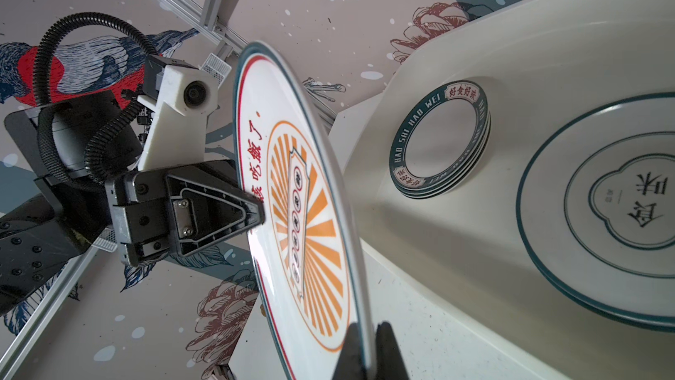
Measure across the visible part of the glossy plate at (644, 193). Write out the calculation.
True span ≈ 18.2 cm
Edges: (643, 96), (643, 325)
Span in pixels = 325 - 96 = 229 px
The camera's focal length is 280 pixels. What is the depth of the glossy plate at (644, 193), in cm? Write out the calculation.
Distance from the camera = focal length × true span / span in pixels = 280 × 18.2 / 229 = 22.3 cm
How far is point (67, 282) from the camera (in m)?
0.556
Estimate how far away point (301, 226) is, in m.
0.148
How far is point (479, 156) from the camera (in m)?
0.370
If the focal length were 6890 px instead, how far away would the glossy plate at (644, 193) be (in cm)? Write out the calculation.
Distance from the camera = focal length × true span / span in pixels = 6890 × 18.2 / 229 = 547.6 cm
